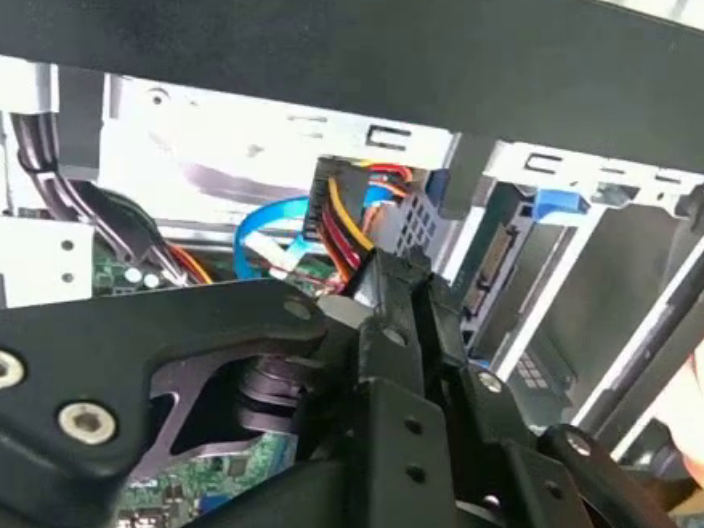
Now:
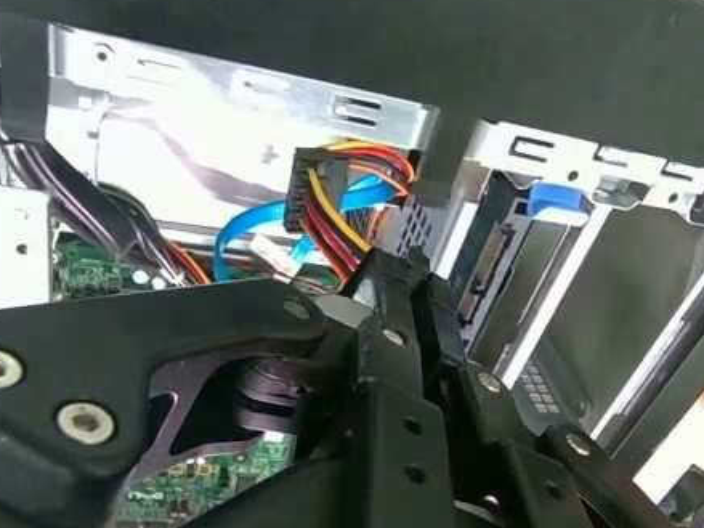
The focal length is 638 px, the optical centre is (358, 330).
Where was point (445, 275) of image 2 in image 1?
[451, 274]
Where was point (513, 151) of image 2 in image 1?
[527, 166]
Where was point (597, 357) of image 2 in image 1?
[581, 334]
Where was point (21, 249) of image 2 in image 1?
[66, 278]
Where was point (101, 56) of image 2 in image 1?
[157, 100]
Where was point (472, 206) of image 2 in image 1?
[479, 210]
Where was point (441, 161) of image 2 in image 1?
[462, 176]
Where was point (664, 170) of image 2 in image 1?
[657, 176]
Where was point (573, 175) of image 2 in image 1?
[574, 183]
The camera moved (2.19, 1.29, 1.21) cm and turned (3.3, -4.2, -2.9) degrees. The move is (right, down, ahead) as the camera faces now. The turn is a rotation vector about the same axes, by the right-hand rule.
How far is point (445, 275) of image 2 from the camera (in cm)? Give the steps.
In image 1: (451, 274)
Lens distortion: small
With the camera's turn undone = (451, 274) rotated by (-3.3, 4.2, 2.9) degrees = (501, 316)
Parallax in x = 501 - 445 = 56 px
Pixels from centre = 501 - 358 = 143 px
Depth = (focal length · move right - pixels from centre · move ahead) / parallax = (638 · 2.19 - 143 · 1.21) / 56 = (1397.22 - 173.03) / 56 = 1224.19 / 56 = 21.9 cm
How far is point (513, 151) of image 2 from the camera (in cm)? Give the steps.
In image 1: (527, 166)
Lens distortion: small
With the camera's turn undone = (527, 166) rotated by (-3.3, 4.2, 2.9) degrees = (583, 211)
Parallax in x = 583 - 513 = 70 px
Pixels from centre = 583 - 358 = 225 px
Depth = (focal length · move right - pixels from centre · move ahead) / parallax = (638 · 2.19 - 225 · 1.21) / 70 = (1397.22 - 272.25) / 70 = 1124.97 / 70 = 16.1 cm
